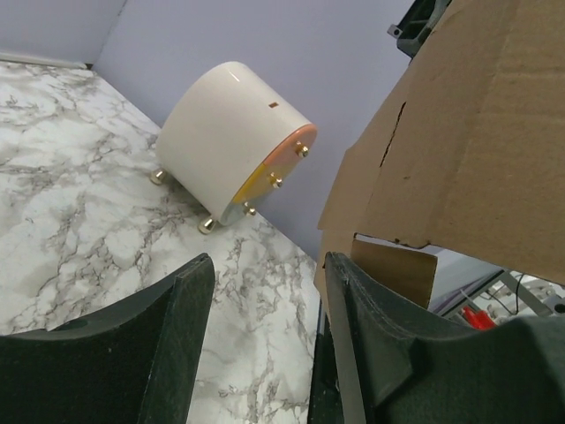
Is the spot at pixel <323, 14> or is the spot at pixel <192, 349> the farther one from the camera?
Answer:
the spot at pixel <323, 14>
16 cm — is the spot at pixel <15, 327> closer than that to the camera? Reply YES or NO.
Answer:
NO
is the spot at pixel <27, 38> more distant from the lens than the spot at pixel <233, 15>
Reply YES or NO.
Answer:
NO
